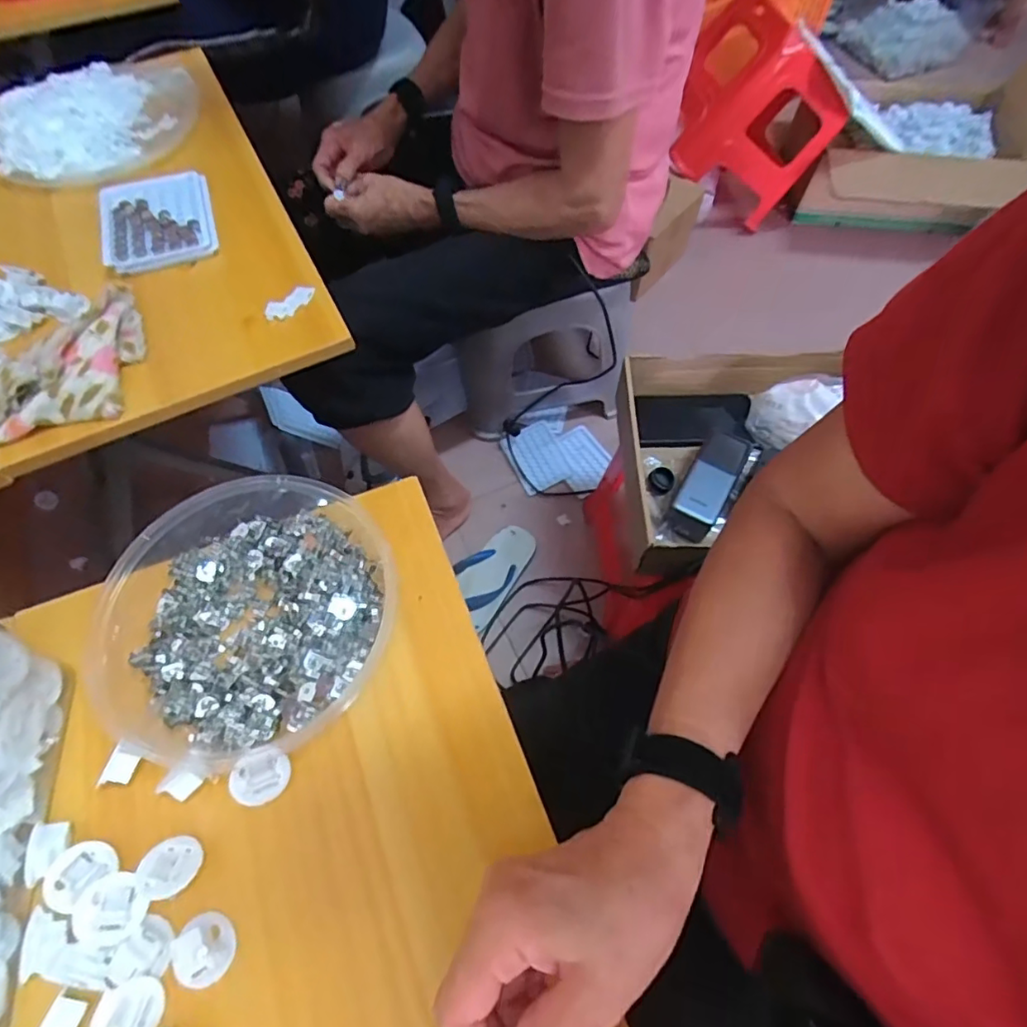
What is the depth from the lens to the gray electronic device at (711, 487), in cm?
67.2
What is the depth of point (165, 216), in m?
0.56
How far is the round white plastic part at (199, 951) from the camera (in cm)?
30.2
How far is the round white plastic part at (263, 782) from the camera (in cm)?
33.4
